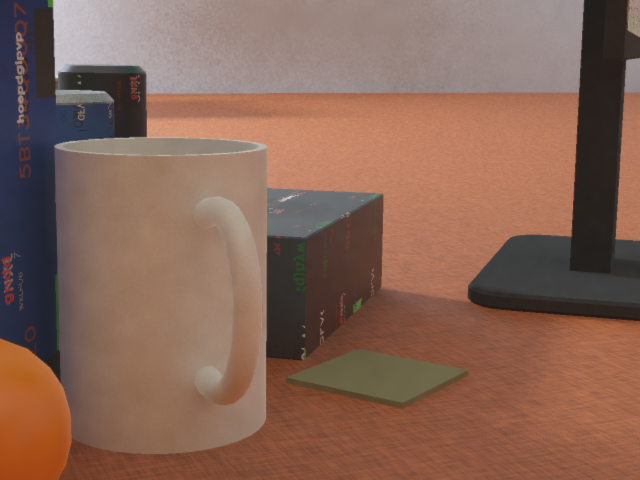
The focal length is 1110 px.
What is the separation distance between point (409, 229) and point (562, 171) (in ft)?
1.709

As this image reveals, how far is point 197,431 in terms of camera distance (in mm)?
404

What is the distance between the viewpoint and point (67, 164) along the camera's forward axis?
398 mm

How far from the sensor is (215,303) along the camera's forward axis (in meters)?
0.400

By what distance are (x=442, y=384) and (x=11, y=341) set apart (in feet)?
0.606

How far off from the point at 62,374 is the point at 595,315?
0.318 metres

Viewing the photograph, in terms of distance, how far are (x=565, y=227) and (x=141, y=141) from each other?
55.6 cm

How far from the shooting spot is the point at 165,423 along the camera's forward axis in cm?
40.0

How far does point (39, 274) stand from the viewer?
0.426 meters

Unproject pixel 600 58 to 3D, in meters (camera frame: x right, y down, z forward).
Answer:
(0.170, -0.110, 0.673)

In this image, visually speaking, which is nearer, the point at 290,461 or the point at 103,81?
the point at 290,461

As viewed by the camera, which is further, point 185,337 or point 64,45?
point 64,45

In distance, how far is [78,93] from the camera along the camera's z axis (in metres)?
0.554

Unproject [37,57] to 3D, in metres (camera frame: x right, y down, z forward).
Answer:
(-0.106, -0.068, 0.415)

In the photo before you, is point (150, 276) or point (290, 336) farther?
point (290, 336)

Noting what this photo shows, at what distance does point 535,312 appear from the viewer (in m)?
0.628

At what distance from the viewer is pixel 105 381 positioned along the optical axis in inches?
15.78
